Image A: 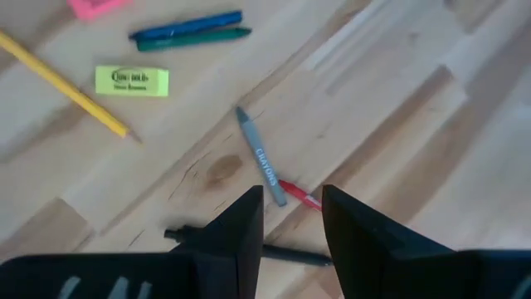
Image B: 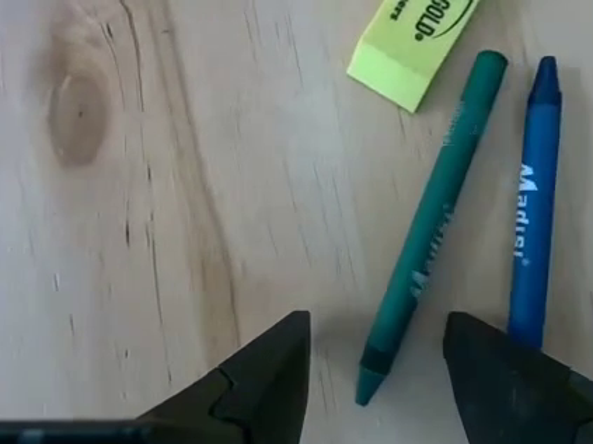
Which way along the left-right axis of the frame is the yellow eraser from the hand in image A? left
